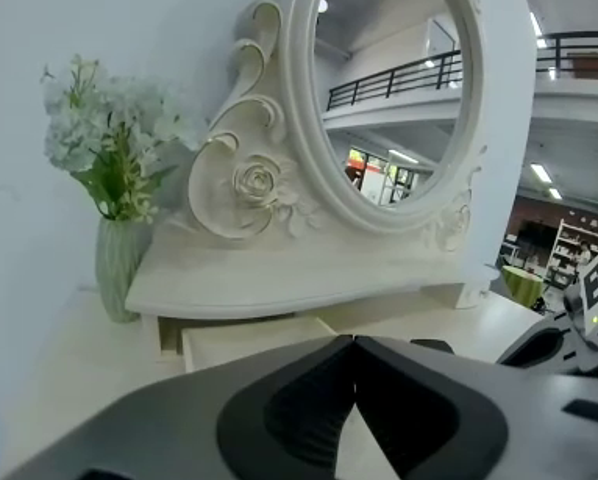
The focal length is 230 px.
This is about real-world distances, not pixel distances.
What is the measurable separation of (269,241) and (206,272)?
0.107 metres

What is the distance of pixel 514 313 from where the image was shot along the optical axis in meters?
0.441

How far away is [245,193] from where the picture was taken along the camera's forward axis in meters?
0.290

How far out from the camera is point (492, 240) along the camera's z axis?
744 mm

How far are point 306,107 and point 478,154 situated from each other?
477mm

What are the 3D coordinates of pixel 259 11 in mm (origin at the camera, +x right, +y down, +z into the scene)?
(-63, -274, 221)

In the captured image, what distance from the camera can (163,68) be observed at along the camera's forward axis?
0.254 metres

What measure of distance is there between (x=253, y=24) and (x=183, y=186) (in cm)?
21.9

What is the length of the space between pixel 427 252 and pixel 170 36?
2.054 feet

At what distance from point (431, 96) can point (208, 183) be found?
366.5 cm

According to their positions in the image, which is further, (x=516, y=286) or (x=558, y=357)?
(x=516, y=286)

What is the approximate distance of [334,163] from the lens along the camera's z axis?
0.327m

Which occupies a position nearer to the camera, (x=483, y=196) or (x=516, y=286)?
(x=483, y=196)

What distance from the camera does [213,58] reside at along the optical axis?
0.271m

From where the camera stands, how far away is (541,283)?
6.421ft

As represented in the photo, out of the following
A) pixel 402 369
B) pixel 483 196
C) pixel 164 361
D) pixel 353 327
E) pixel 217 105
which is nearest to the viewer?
pixel 402 369

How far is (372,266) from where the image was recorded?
379 mm

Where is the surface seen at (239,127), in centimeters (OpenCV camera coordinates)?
(-7.7, -13.7, 27.7)

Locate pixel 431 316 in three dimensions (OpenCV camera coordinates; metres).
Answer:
(0.257, 0.159, 0.411)

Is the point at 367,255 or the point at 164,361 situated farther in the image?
the point at 367,255

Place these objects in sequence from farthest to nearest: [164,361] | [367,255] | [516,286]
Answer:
1. [516,286]
2. [367,255]
3. [164,361]

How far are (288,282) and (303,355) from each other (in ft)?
0.614

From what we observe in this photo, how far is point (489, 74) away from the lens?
39.5 cm
